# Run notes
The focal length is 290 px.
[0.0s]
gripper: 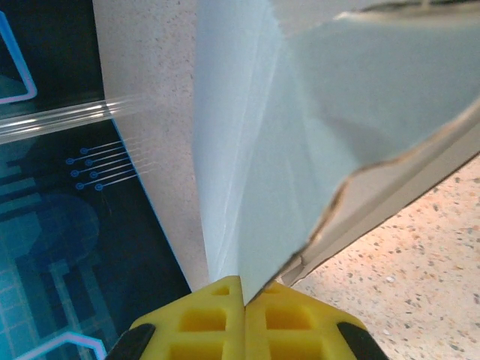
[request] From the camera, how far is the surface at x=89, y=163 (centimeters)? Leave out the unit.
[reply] 74.6
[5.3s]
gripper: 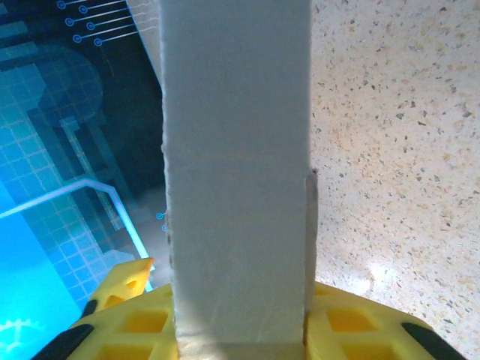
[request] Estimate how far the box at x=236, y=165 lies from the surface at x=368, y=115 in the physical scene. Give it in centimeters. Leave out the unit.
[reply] 13.8
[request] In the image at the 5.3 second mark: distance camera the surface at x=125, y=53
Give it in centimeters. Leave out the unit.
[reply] 70.9
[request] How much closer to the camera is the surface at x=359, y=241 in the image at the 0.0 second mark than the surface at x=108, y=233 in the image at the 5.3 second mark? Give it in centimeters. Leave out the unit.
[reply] 57.3
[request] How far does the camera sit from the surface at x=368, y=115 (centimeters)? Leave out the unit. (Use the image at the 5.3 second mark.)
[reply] 16.8
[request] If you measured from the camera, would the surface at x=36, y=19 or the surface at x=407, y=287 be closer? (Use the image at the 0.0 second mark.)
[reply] surface at x=407, y=287
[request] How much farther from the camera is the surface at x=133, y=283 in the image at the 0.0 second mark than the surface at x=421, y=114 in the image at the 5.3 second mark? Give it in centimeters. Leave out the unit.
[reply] 52.7
